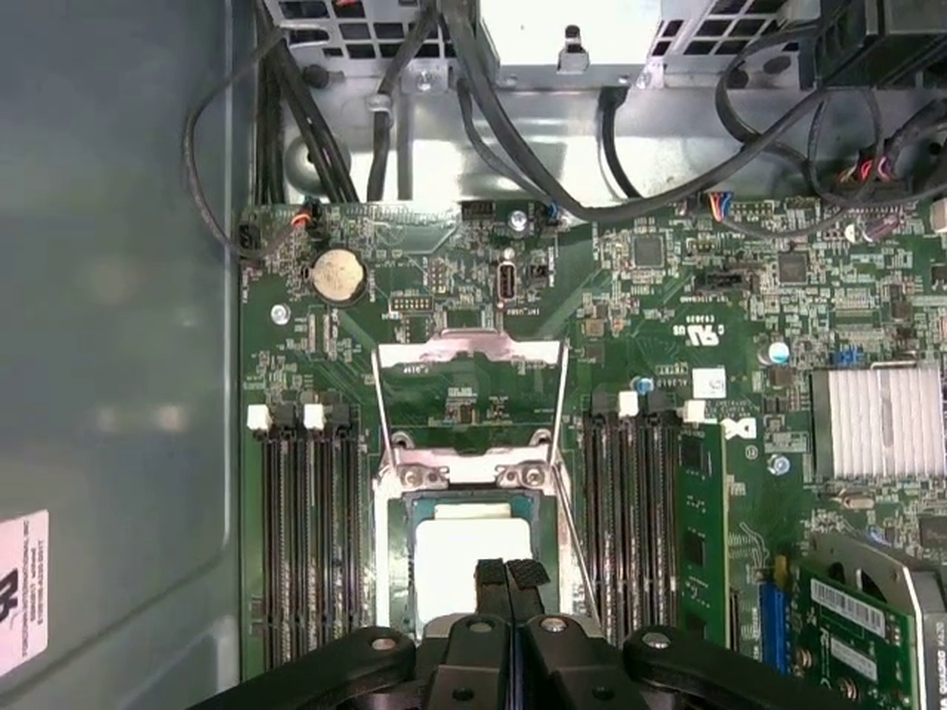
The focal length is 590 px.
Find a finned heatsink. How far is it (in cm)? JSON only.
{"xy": [879, 414], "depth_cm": 22.3}
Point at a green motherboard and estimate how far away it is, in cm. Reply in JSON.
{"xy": [699, 333], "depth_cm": 23.3}
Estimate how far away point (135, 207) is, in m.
0.16
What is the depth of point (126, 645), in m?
0.16
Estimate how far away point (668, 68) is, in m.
0.25
